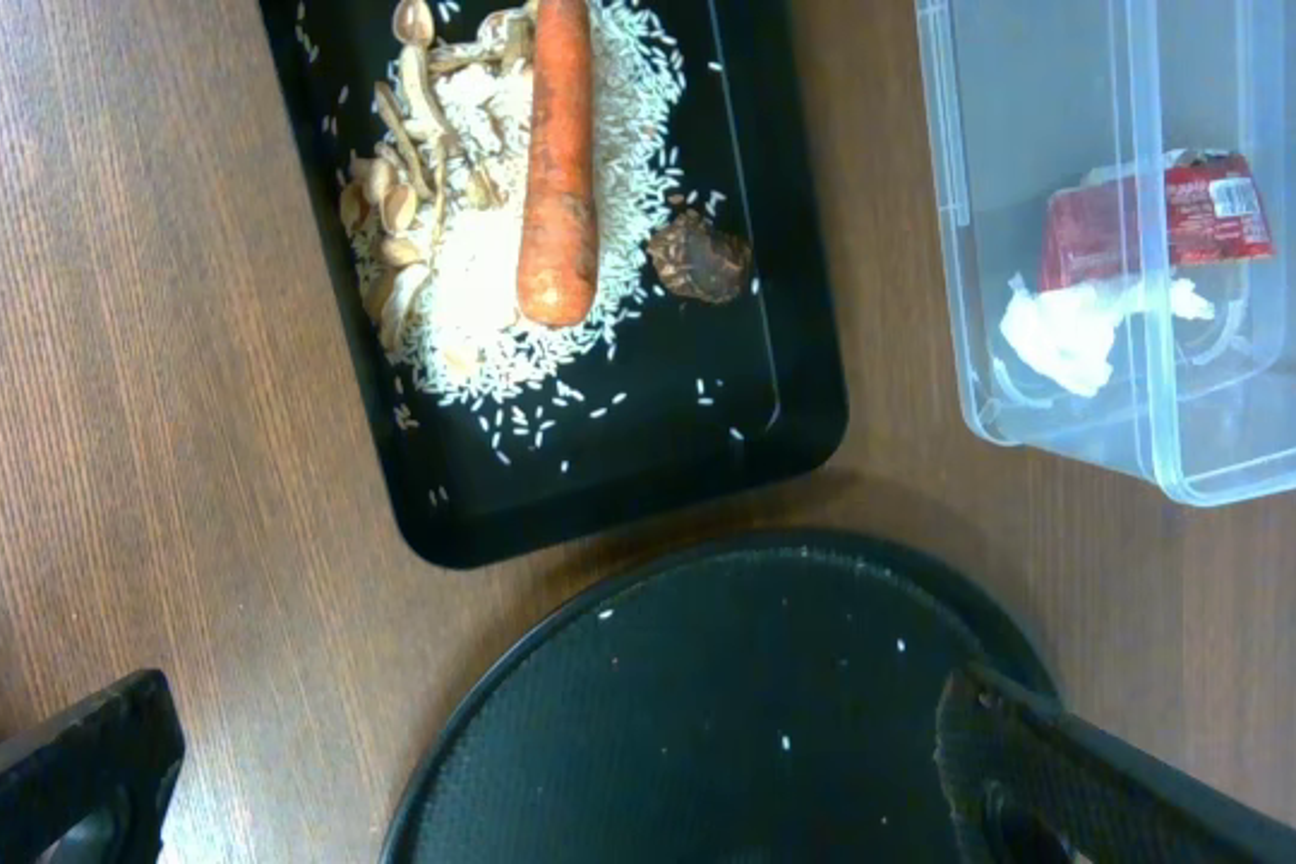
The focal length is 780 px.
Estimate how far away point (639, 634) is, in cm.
35.1
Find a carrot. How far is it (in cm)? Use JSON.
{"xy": [560, 166], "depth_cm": 27.7}
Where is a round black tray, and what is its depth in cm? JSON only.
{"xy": [757, 718], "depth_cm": 37.3}
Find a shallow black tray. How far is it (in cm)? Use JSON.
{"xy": [802, 411], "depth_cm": 34.5}
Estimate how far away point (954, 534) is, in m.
0.388
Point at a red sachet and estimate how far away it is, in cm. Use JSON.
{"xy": [1210, 217], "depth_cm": 35.6}
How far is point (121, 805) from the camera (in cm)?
8.3
